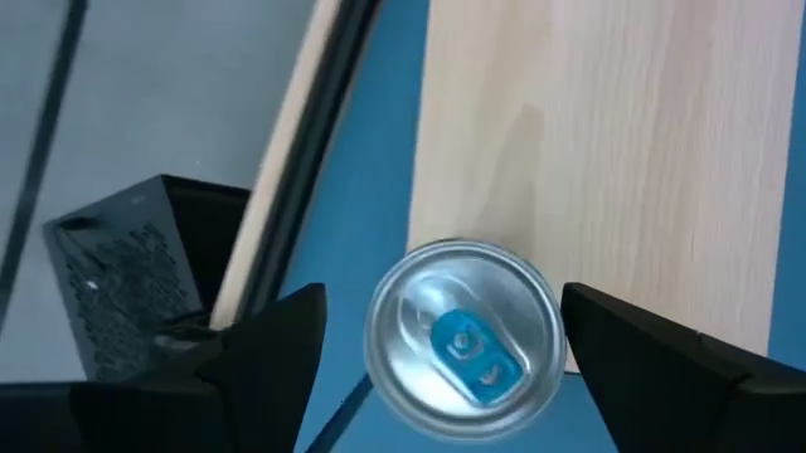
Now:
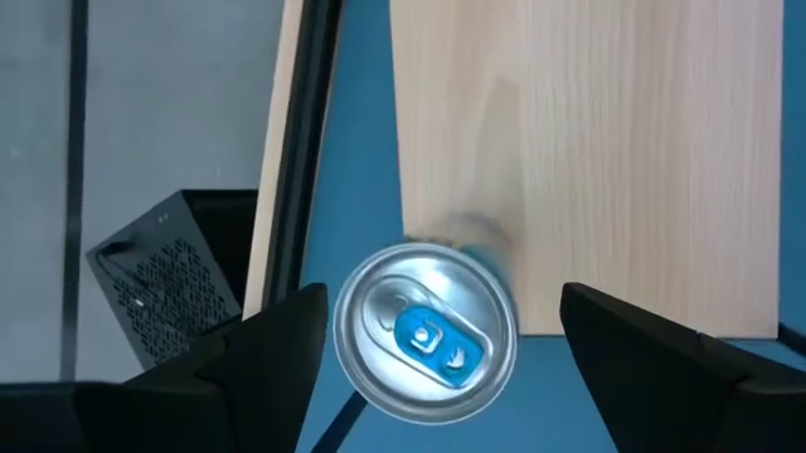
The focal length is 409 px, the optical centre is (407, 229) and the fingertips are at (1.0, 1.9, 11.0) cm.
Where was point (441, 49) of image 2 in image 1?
[474, 70]
